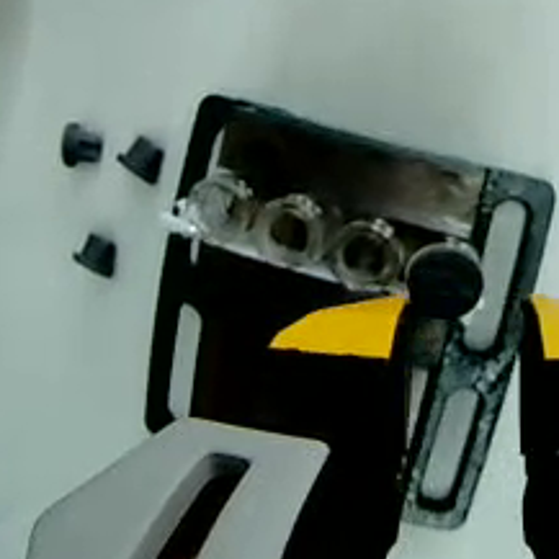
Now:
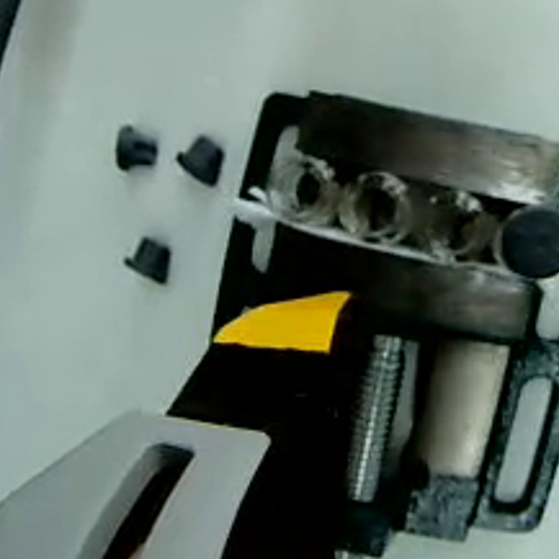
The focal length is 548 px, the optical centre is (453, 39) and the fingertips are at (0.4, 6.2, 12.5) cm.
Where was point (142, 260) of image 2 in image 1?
[89, 255]
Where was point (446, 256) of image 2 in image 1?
[359, 280]
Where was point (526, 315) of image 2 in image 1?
[440, 341]
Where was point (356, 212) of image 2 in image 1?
[271, 234]
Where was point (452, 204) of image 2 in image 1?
[365, 231]
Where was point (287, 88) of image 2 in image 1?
[224, 91]
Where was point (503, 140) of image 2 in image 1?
[424, 167]
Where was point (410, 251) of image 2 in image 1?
[323, 273]
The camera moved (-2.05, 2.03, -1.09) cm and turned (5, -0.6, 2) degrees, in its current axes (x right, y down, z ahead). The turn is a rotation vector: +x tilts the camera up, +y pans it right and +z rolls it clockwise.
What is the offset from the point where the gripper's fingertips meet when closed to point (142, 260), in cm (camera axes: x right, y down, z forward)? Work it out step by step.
In image 1: (89, 255)
Lens distortion: too large to triangulate
Estimated depth ≈ 17.6 cm
Right of the camera ≈ -12.1 cm
Down from the camera ≈ 8.6 cm
From the fingertips = (right, down, depth) − fingertips = (-12.1, 8.6, 17.6) − (0.4, 6.2, 12.5) = (-12.5, 2.4, 5.1) cm
If I closed now, would that point be between the fingertips? no
